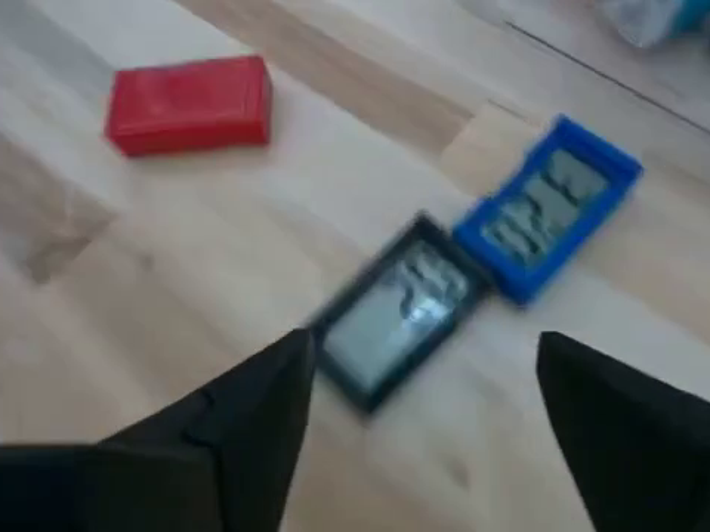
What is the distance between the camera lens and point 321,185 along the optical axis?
0.635 ft

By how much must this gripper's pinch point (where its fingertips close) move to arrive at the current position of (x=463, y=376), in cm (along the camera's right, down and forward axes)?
(1.9, 1.8, 5.1)

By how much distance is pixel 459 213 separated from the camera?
0.592ft

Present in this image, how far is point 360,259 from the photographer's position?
17.9cm

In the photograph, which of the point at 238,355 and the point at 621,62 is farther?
the point at 621,62

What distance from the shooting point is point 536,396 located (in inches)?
6.02

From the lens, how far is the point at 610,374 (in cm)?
7.9

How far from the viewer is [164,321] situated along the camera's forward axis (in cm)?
18.2

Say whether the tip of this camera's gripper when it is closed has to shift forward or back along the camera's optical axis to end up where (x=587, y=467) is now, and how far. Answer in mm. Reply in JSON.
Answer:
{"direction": "back", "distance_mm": 26}

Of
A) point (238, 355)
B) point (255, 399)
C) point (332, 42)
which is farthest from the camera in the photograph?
point (332, 42)

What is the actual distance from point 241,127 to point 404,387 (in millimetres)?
121

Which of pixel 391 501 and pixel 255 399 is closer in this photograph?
pixel 255 399

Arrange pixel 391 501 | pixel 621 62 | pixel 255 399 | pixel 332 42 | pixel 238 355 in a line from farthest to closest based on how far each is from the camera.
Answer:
pixel 332 42
pixel 621 62
pixel 238 355
pixel 391 501
pixel 255 399

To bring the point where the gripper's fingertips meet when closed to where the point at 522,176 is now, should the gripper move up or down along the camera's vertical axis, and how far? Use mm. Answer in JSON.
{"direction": "up", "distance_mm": 51}

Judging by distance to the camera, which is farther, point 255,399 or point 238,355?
point 238,355

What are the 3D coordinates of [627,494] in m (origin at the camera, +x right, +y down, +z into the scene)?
(0.042, 0.035, 0.071)

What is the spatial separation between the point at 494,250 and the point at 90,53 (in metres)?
0.217

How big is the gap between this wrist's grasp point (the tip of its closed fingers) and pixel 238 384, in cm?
4.7

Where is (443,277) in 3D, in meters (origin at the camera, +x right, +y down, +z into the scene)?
(0.030, 0.004, 0.160)

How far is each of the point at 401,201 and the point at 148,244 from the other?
0.102 metres

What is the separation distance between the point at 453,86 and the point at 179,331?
0.148 meters

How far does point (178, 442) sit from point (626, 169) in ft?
0.541

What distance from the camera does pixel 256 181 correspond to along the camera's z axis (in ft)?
0.653

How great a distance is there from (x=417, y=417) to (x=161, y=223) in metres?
0.126

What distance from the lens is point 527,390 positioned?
0.154 m

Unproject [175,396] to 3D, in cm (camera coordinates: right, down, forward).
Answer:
(-6.3, 4.6, 17.1)

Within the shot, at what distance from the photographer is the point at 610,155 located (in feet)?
0.540
